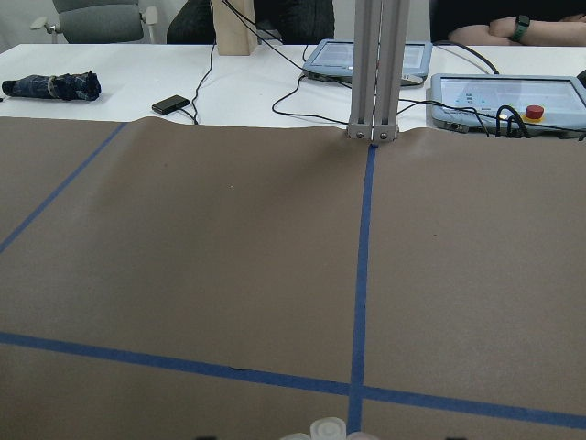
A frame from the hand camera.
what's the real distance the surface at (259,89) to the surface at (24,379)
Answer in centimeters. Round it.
About 82 cm

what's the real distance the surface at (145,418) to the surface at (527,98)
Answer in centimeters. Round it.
About 87 cm

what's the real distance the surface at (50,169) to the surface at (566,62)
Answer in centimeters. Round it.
About 115 cm

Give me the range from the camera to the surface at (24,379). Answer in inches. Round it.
About 14 in

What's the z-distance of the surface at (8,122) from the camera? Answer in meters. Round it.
About 0.72 m

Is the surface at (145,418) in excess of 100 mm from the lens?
Yes

